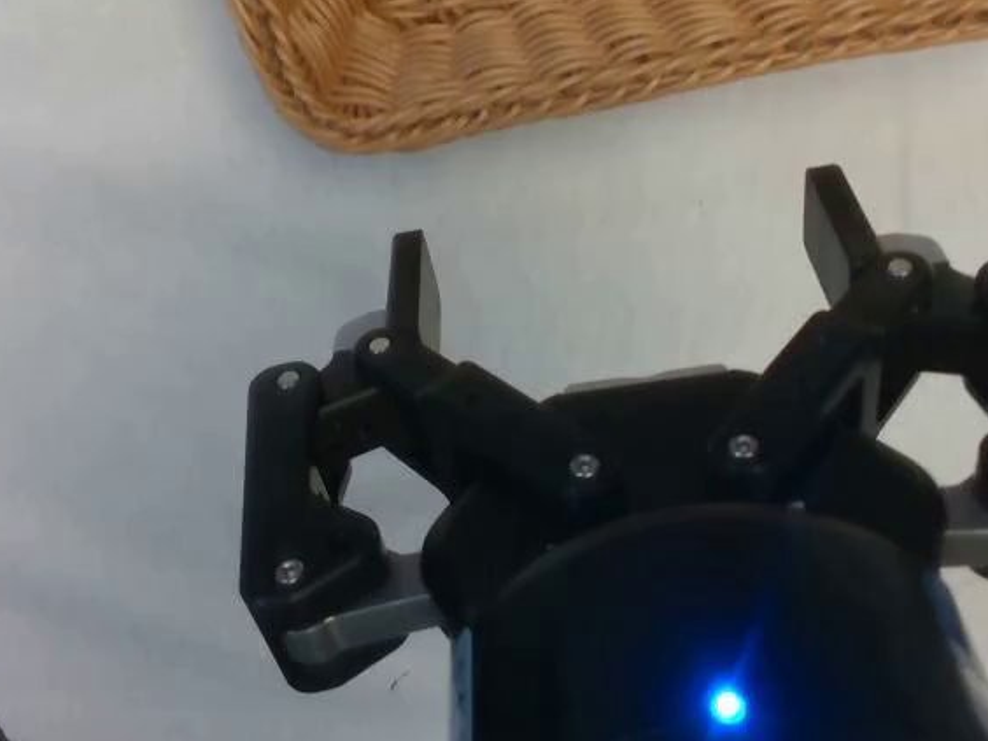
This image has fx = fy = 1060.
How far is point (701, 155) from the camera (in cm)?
43.7
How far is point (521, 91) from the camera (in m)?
0.36
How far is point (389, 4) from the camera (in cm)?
39.3
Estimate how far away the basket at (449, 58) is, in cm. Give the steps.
Physical span ≈ 23.6 cm
Edges: (246, 42), (969, 42)
Apparent span = 969 - 246 = 723 px
Depth = focal length * physical span / apparent span = 1060 * 23.6 / 723 = 34.6 cm
